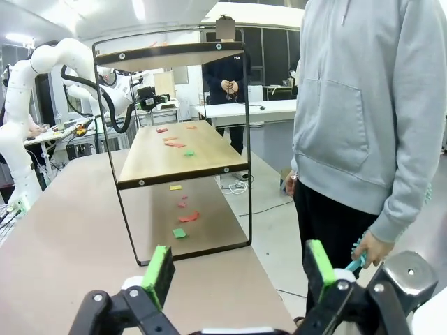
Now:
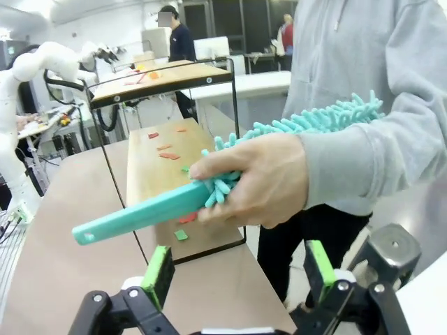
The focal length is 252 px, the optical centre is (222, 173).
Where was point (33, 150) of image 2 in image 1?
[46, 156]
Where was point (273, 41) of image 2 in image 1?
[292, 73]
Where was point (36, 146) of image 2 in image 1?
[50, 154]
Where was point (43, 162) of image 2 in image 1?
[55, 170]
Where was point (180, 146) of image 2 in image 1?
[188, 139]
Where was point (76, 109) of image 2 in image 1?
[93, 121]
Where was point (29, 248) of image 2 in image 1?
[18, 233]
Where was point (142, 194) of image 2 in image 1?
[139, 172]
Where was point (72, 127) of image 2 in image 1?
[87, 138]
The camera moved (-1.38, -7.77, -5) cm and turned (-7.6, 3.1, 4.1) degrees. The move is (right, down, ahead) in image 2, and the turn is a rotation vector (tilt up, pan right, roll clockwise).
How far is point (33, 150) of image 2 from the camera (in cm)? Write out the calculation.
In image 1: (46, 156)
Lens distortion: too large to triangulate
Depth by eye ~ 202.4 cm
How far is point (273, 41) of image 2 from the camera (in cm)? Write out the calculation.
In image 1: (292, 73)
Lens distortion: too large to triangulate
Depth by eye ~ 488.8 cm
